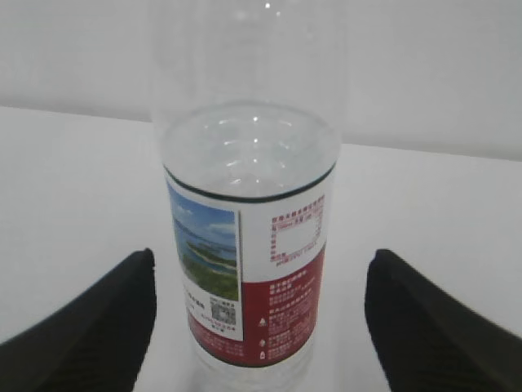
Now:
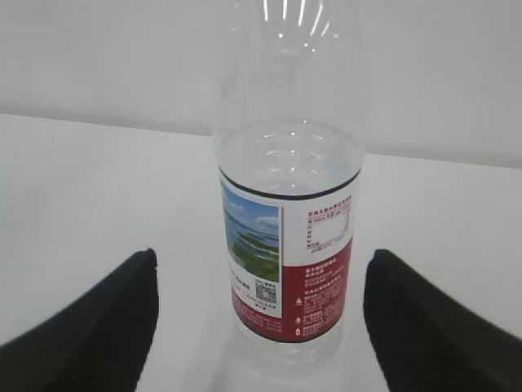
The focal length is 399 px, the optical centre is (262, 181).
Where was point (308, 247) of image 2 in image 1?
[273, 259]
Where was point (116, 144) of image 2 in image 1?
[64, 138]
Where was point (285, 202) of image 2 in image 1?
[244, 205]
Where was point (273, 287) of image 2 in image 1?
[232, 306]
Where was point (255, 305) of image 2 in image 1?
[212, 326]
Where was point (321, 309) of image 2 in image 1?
[289, 329]
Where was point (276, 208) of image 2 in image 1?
[233, 213]
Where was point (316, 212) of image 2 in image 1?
[281, 217]
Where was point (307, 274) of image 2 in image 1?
[271, 291]
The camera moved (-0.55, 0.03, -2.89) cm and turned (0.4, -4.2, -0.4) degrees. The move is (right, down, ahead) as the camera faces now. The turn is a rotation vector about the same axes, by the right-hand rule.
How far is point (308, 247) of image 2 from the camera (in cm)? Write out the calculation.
Same point in image 1: (273, 259)
Lens distortion: small
Without the rotation = (273, 259) rotated by (-0.4, 4.2, 0.4) degrees = (302, 262)
Parallax in y = 262 - 247 = 15 px
Pixels from centre = 262 - 181 = 81 px
Depth = (focal length · move down - pixels from centre · move ahead) / parallax = (399 · 0.03 - 81 · (-2.89)) / 15 = (11.97 - (-234.09)) / 15 = 246.06 / 15 = 16.4 cm
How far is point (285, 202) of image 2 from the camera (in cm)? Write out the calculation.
Same point in image 1: (244, 205)
Lens distortion: small
Without the rotation = (244, 205) rotated by (-0.4, 4.2, 0.4) degrees = (273, 208)
Parallax in x = 273 - 285 = -12 px
Pixels from centre = 273 - 262 = 11 px
Depth = (focal length · move right - pixels from centre · move ahead) / parallax = (399 · (-0.55) - 11 · (-2.89)) / (-12) = (-219.45 - (-31.79)) / (-12) = -187.66 / (-12) = 15.6 cm
